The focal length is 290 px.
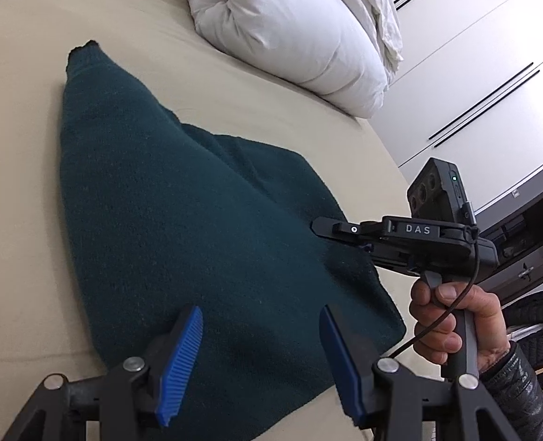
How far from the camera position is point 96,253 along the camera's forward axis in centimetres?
11.6

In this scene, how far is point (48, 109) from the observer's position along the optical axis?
0.158m

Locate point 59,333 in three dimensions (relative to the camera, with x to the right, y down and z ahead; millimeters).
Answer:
(-106, 55, 105)

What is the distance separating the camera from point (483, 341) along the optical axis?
18.0 cm

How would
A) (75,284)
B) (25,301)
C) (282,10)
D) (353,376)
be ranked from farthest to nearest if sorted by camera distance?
(282,10), (75,284), (25,301), (353,376)

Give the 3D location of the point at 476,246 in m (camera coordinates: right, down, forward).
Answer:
(0.152, 0.017, 0.172)

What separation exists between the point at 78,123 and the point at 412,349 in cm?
45.2

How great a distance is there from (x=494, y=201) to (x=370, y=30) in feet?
4.372

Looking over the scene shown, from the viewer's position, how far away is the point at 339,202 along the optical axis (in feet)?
1.402

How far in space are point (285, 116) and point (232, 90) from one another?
0.113 meters

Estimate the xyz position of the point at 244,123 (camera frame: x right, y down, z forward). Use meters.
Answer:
(-0.035, -0.128, 0.359)

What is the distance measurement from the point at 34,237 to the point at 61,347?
6.2cm

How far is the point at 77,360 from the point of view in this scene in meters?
0.105

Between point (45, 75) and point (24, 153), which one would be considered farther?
point (45, 75)

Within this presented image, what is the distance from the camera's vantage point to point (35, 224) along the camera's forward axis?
4.77 inches

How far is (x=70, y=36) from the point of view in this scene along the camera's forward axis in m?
0.212

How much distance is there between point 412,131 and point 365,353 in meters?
1.822

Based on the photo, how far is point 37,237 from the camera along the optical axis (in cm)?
11.9

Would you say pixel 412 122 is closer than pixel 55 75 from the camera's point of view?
No

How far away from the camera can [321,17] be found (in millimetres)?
444

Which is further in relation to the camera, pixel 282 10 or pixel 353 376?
pixel 282 10

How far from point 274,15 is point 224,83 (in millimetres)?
170

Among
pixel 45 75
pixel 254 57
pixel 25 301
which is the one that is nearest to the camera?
pixel 25 301
